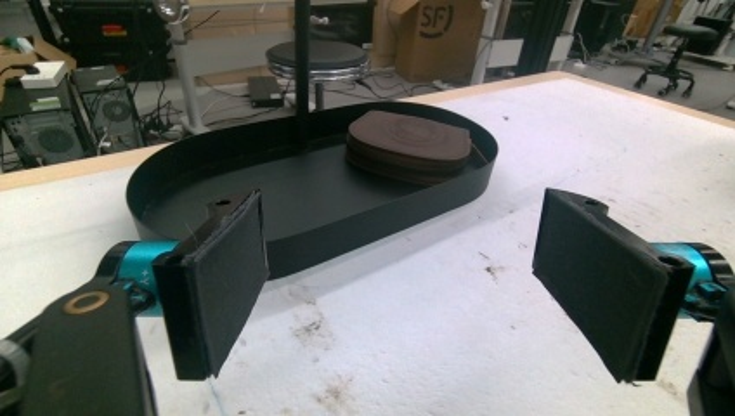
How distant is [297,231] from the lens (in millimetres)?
261

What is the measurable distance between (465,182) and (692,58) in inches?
188.14

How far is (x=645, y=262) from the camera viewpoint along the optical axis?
0.07 meters

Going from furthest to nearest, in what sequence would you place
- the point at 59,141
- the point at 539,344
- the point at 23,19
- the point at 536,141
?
1. the point at 23,19
2. the point at 59,141
3. the point at 536,141
4. the point at 539,344

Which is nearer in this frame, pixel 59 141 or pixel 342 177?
pixel 342 177

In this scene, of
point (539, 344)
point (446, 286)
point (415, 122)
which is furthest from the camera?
point (415, 122)

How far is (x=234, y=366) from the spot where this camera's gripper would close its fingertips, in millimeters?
118

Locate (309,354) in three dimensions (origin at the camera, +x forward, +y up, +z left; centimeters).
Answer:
(18.5, -7.2, 2.9)

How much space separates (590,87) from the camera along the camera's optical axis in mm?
609

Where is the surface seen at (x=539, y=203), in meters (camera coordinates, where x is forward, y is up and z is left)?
(0.312, 0.004, -0.143)

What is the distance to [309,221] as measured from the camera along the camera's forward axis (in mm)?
272

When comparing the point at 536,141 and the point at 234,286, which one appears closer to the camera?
the point at 234,286

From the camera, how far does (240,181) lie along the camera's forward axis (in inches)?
12.11

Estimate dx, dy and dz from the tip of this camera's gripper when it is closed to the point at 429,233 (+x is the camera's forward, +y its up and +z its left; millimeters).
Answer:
(157, -10, -34)

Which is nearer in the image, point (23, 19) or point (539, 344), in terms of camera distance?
point (539, 344)

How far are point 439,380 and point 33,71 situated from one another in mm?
1638

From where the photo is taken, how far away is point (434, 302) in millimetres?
218

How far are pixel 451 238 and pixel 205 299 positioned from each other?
0.712 feet

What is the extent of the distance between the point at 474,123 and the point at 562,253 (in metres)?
0.29

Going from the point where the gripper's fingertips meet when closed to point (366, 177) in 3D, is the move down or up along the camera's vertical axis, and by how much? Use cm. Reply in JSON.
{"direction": "up", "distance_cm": 3.4}

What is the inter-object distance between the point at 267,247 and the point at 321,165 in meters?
0.14

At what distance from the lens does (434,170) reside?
0.31 m

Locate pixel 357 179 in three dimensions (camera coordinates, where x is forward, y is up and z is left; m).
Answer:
(0.322, 0.025, 0.008)

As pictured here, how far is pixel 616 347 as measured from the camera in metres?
0.07

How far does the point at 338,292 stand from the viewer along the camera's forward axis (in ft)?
0.72

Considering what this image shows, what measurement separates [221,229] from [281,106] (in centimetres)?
217.7

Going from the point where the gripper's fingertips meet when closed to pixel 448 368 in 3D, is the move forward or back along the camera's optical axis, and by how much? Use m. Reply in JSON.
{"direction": "forward", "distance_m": 0.071}
